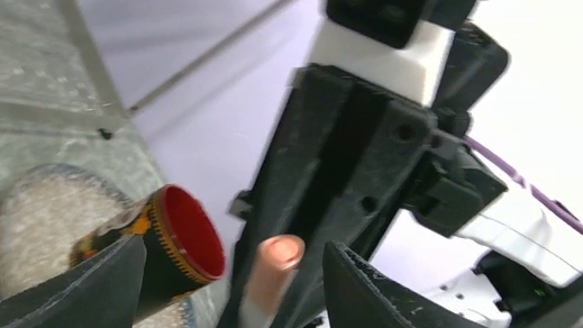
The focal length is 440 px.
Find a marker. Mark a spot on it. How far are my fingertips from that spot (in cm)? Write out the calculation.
Where the fingertips would meet: pixel (232, 248), depth ≈ 14.9 cm
Marker: pixel (280, 254), depth ≈ 14.0 cm
Ahead = object depth - fingertip depth = 14.0 - 14.9 = -0.9 cm
Right of the fingertips ≈ 1.6 cm
Down from the fingertips ≈ 0.1 cm
Straight-line distance = √(ahead² + right² + down²) = √((-0.9)² + 1.6² + 0.1²) = 1.8 cm
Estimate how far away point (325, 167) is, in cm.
18.6
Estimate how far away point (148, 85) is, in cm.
77.9
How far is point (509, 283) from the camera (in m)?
0.449
